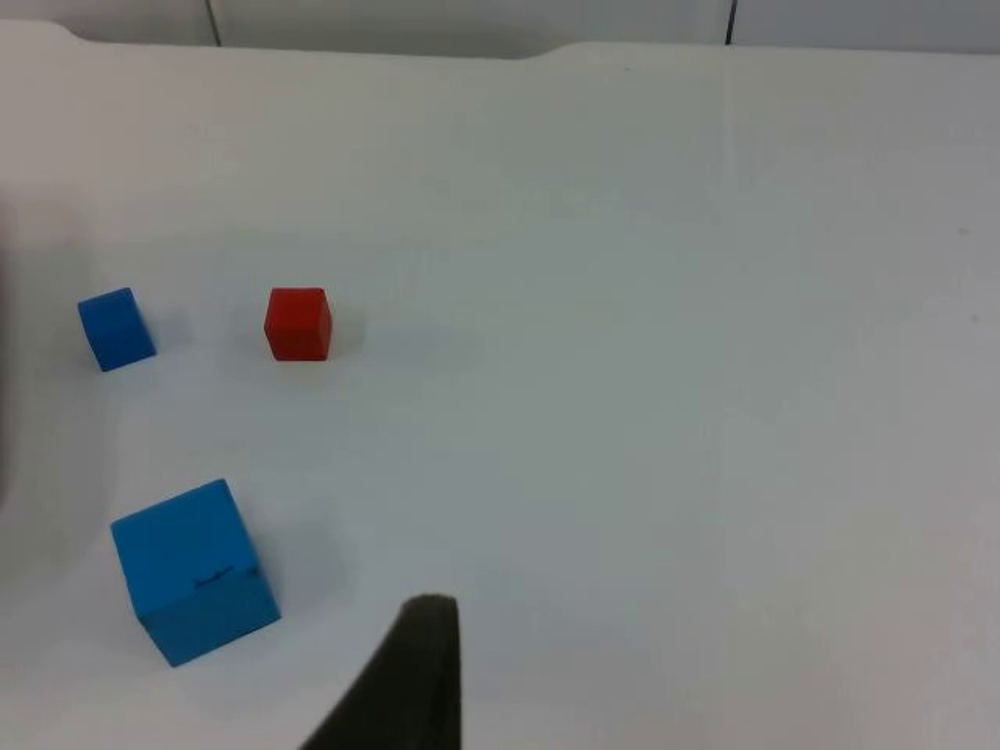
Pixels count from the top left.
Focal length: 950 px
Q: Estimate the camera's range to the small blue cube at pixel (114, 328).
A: 0.506 m.
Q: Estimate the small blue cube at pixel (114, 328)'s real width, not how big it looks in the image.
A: 0.031 m.
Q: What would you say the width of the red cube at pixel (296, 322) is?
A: 0.036 m.
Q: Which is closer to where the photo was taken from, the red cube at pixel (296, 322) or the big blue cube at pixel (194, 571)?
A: The big blue cube.
